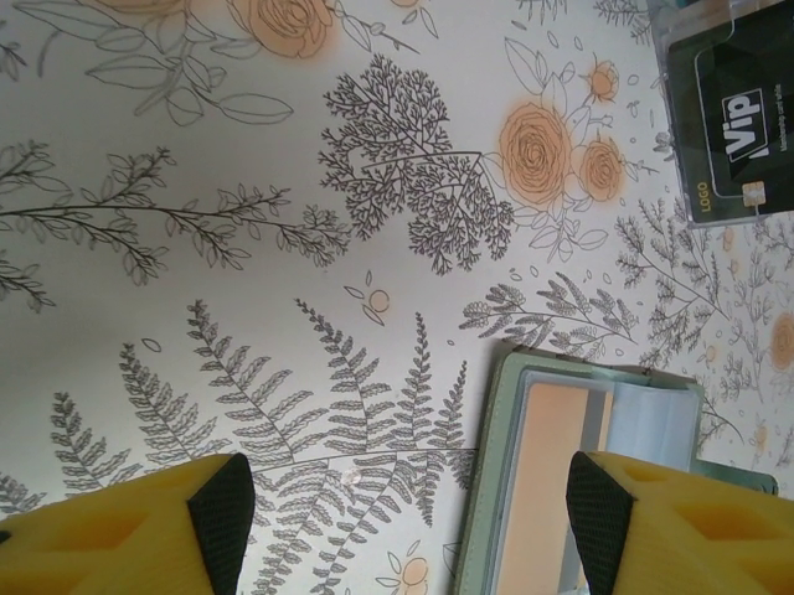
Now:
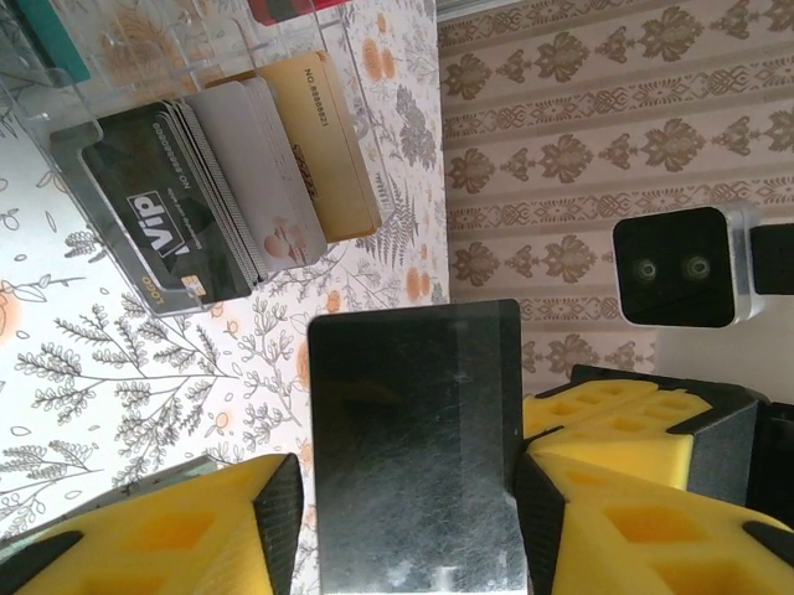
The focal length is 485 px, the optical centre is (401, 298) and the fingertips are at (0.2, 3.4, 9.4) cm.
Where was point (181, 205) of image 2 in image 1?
[784, 102]
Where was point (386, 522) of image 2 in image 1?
out of view
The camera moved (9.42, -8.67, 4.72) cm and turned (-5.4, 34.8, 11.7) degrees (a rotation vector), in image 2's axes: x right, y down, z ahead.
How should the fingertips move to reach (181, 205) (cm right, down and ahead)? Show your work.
In image 1: (784, 102)
Lens distortion: small
Without the rotation = (784, 102) rotated by (5.4, -34.8, -11.7) degrees = (398, 57)
Shift in x = 398 − 181 = 217 px
Pixels from centre = 398 − 401 = -3 px
Depth = (focal length × move right − pixels from centre × move ahead) / shift = (485 × 9.42 − (-3) × 4.72) / 217 = (4568.7 − (-14.16)) / 217 = 4582.86 / 217 = 21.1 cm
Right of the camera = (x − centre x) × depth / focal length = (181 − 401) × 21.1 / 485 = -9.6 cm
Down from the camera = (y − centre y) × depth / focal length = (205 − 298) × 21.1 / 485 = -4.0 cm
From the fingertips = (right, down, depth) − fingertips = (-9.6, -4.0, 21.1) − (0.2, 3.4, 9.4) = (-9.8, -7.4, 11.7) cm
Between the fingers? no
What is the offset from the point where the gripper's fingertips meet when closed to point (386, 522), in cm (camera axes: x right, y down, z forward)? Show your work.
In image 1: out of view, so can't triangulate
Depth by eye ≈ 9.4 cm
Right of the camera = (x − centre x) × depth / focal length = (386 − 401) × 9.4 / 485 = -0.3 cm
Down from the camera = (y − centre y) × depth / focal length = (522 − 298) × 9.4 / 485 = 4.3 cm
From the fingertips = (right, down, depth) − fingertips = (-0.3, 4.3, 9.4) − (0.2, 3.4, 9.4) = (-0.5, 0.9, 0.0) cm
Between the fingers? yes
